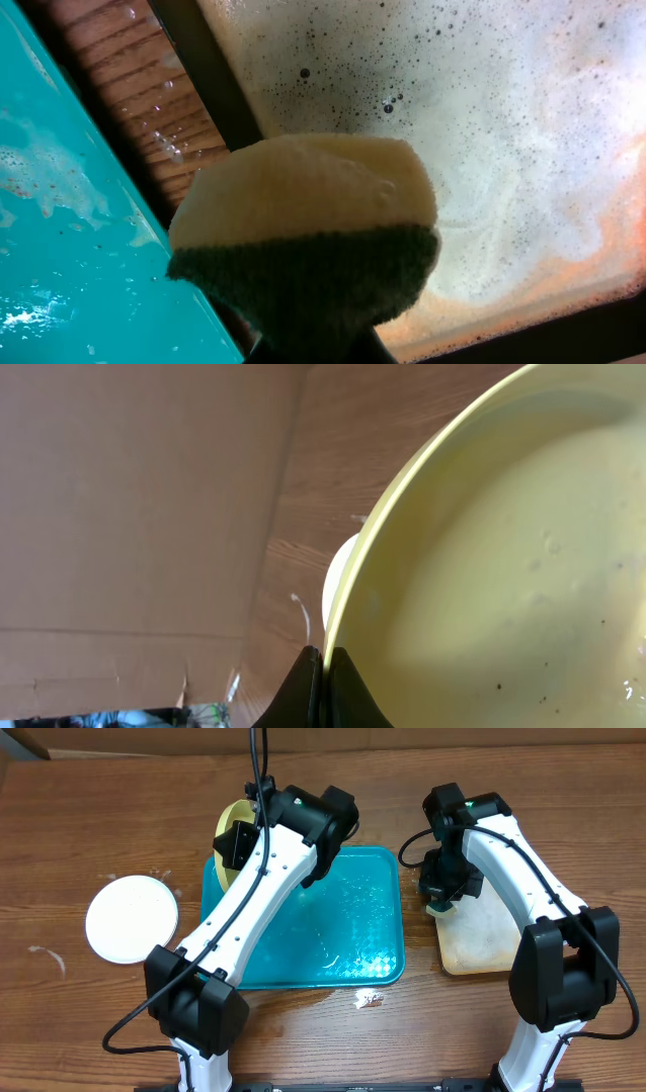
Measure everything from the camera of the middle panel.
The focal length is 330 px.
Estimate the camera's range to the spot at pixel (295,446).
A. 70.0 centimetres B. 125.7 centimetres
A

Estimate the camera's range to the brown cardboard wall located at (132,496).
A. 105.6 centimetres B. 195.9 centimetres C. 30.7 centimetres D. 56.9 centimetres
D

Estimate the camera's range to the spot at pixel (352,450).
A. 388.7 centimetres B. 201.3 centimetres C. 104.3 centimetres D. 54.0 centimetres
D

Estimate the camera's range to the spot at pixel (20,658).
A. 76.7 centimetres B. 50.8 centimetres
B

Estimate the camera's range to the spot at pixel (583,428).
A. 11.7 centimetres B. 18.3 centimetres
A

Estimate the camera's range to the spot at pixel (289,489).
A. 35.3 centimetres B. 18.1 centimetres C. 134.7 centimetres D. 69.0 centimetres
D

